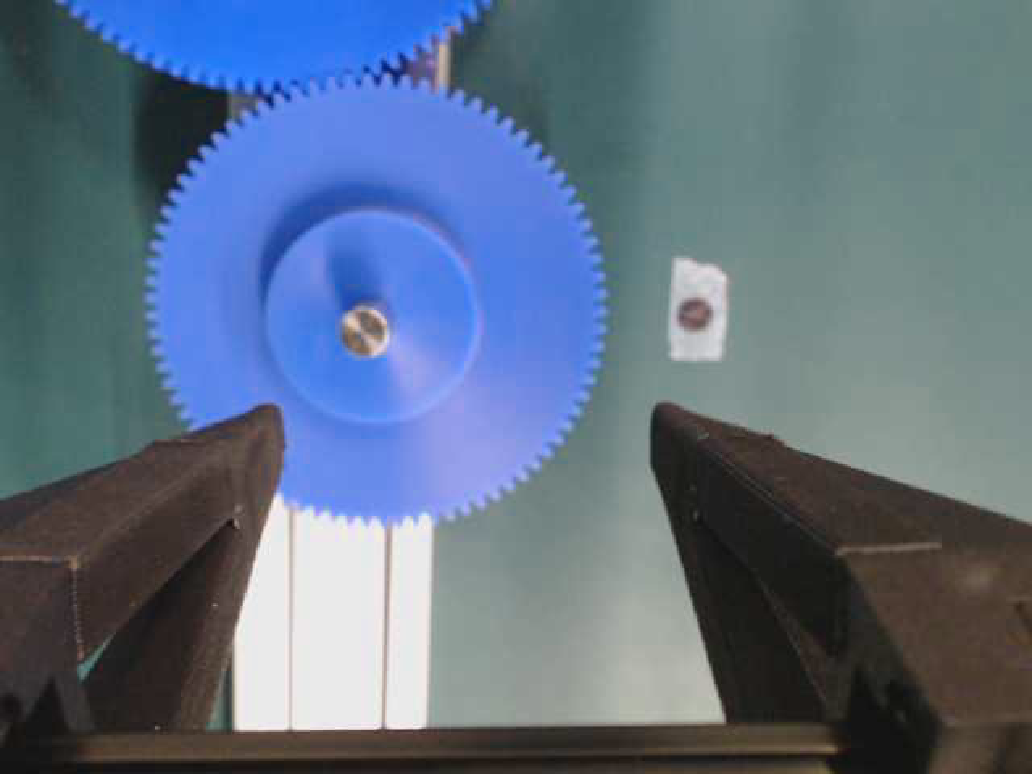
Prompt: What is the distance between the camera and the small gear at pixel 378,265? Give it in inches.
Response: 10.5 inches.

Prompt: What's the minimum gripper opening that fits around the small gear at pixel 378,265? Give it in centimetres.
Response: 12.3 centimetres.

